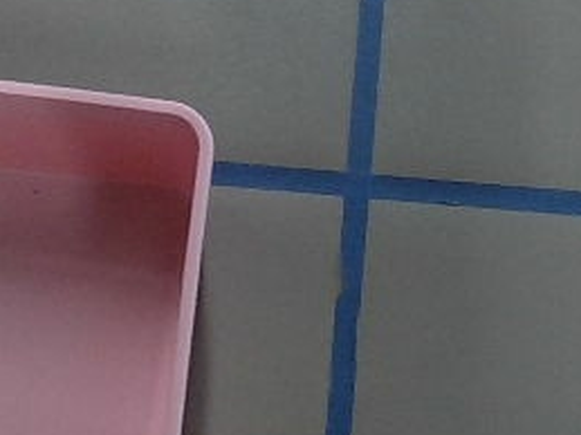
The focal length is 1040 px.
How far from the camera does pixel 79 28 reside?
0.44 metres

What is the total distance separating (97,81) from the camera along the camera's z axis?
0.43 m

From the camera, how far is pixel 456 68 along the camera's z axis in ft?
1.45

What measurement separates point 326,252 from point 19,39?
0.521 ft

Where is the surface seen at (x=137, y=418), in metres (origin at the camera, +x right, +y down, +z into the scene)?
(-0.061, 0.081, 0.413)

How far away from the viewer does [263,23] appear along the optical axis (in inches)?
17.34

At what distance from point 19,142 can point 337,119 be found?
132 mm

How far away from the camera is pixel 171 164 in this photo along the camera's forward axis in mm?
388

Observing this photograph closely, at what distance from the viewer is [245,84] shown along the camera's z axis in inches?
17.19

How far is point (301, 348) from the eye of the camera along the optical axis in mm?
422

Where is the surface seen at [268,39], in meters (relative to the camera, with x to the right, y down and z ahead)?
(-0.010, -0.076, 0.440)

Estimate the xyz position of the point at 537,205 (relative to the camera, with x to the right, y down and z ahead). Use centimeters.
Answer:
(10.1, -0.5, 43.4)

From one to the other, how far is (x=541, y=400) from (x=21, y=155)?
9.01 inches

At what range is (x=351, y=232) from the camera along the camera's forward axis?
429mm

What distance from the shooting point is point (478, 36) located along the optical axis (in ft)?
1.45

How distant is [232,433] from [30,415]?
82mm

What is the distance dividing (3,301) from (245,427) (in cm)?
11.1

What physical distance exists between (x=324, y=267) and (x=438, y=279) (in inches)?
1.83
